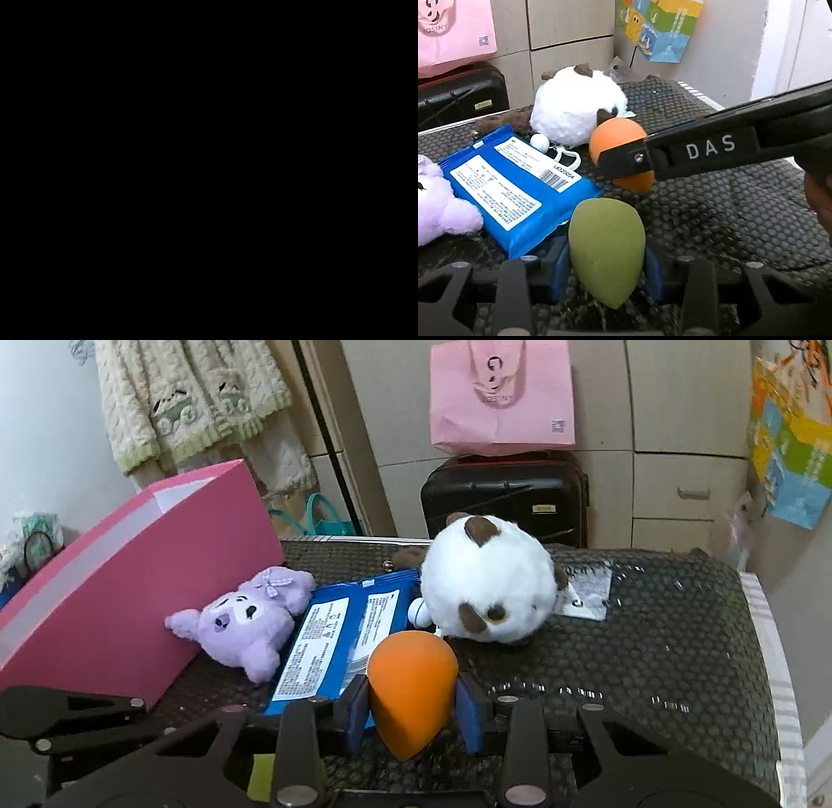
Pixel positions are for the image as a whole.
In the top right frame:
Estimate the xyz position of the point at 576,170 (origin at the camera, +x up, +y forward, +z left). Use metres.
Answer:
(-0.002, 0.263, 0.040)

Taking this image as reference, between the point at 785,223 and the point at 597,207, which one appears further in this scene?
the point at 785,223

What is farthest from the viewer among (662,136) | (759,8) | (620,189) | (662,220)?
(759,8)

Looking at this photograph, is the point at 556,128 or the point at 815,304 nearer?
the point at 815,304

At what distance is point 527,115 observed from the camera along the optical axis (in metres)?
0.317

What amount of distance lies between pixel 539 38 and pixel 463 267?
105.9 centimetres

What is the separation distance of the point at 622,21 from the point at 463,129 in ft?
2.533

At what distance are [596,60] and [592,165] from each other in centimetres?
102.1

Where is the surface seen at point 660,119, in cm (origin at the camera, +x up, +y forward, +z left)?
(5.3, 34.2, -3.9)

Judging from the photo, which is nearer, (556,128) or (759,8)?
(556,128)

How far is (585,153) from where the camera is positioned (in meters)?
0.281

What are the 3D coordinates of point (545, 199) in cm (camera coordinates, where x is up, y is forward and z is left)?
(-2.1, 20.8, 5.3)

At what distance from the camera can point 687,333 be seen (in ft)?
0.205

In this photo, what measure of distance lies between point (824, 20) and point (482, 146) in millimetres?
898

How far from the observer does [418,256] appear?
0.582ft

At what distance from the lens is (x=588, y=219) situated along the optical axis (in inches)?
5.61

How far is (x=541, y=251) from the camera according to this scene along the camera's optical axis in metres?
0.192

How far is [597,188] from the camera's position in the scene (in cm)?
22.6

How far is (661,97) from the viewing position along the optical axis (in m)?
0.384

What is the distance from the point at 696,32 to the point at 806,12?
1.038 feet

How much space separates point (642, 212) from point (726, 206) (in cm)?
6.8

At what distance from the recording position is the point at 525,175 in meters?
0.230

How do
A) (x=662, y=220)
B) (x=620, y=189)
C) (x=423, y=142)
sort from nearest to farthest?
(x=662, y=220) → (x=620, y=189) → (x=423, y=142)
